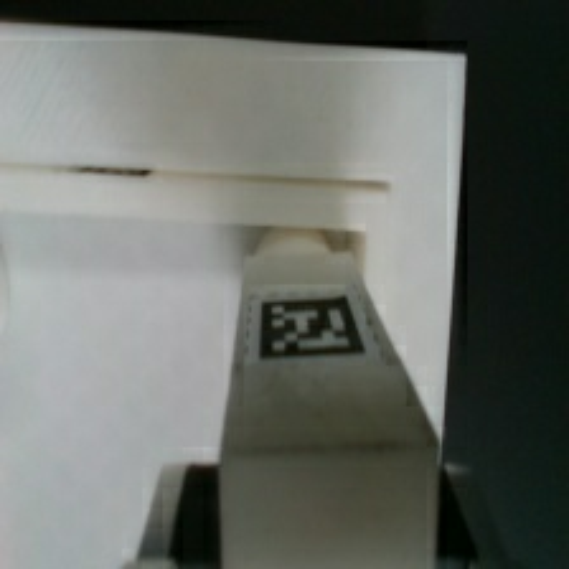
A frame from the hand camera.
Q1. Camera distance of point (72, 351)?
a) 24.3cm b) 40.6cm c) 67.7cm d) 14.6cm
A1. d) 14.6cm

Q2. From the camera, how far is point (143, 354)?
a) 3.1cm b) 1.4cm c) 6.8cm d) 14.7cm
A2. d) 14.7cm

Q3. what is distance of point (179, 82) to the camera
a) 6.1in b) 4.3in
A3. b) 4.3in

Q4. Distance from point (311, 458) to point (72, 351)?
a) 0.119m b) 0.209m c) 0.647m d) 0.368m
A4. a) 0.119m

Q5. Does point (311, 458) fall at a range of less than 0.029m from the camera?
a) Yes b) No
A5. b) No

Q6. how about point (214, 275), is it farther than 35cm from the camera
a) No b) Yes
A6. a) No

